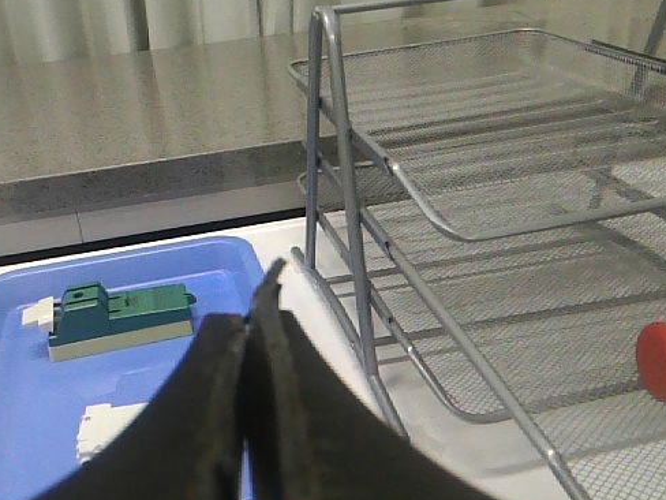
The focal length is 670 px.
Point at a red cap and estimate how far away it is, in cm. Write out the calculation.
Pixel: (661, 359)
Edges: (658, 321), (658, 400)
Apparent span = 400 − 321 = 79 px
True span ≈ 3.9 cm
Depth = focal length × true span ÷ apparent span = 670 × 3.9 ÷ 79 = 33.1 cm
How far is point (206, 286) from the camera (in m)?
0.644
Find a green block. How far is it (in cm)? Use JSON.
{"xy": [120, 317], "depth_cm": 55.4}
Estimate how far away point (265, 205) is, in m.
0.763
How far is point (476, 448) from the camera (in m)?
0.440
